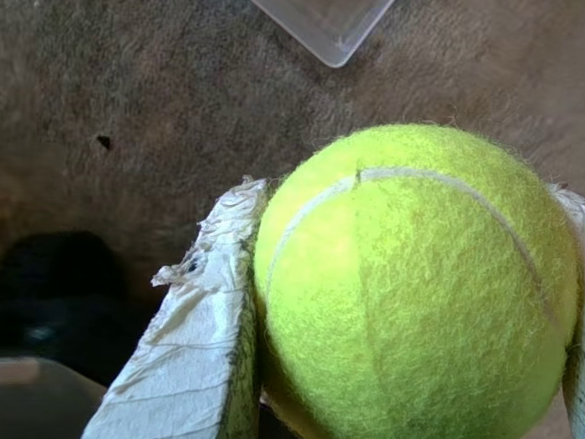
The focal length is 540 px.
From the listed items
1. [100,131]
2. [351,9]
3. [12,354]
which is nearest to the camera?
[12,354]

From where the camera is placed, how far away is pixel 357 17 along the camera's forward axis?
48.5 centimetres

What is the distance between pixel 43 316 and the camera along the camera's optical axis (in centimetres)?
40.9

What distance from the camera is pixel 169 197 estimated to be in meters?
0.58

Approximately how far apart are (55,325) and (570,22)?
483 mm

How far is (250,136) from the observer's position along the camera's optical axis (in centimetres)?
54.1

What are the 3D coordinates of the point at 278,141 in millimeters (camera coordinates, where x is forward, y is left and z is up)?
(538, 11, 76)

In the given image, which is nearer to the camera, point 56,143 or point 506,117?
point 506,117

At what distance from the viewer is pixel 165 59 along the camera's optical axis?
0.53 meters

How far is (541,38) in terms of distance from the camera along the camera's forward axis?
46.3 centimetres

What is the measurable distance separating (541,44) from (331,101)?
0.20m

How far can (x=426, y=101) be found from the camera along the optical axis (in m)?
0.50

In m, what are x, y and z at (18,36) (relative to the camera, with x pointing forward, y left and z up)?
(0.544, 0.254, 0.172)

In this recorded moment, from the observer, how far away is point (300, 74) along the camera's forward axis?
512 mm

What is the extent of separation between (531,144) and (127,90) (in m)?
0.39

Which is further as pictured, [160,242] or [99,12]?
[160,242]

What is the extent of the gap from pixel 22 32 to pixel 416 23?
0.37 m

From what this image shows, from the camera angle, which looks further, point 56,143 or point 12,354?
point 56,143

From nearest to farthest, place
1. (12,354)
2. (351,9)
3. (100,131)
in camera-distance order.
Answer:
1. (12,354)
2. (351,9)
3. (100,131)

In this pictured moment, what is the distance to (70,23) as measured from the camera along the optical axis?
531 mm

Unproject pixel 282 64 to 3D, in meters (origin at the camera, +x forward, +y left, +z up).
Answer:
(0.512, 0.008, 0.144)

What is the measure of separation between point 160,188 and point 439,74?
0.989 ft

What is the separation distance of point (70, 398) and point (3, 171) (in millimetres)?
326
